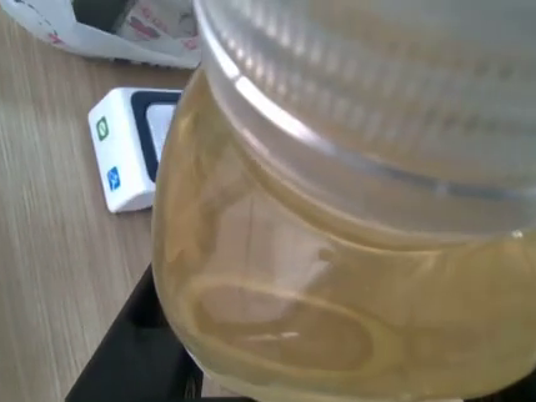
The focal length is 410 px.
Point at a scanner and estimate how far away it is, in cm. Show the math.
Position in the image: (138, 149)
Opposite edges: (107, 207), (139, 88)
Size in pixels = √((139 - 107)² + (207 - 88)²) = 123 px
True size ≈ 10.0 cm
Depth = focal length × true size / size in pixels = 410 × 10.0 / 123 = 33.3 cm
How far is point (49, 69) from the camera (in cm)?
33.8
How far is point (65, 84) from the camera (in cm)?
34.5
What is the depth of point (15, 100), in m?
0.314
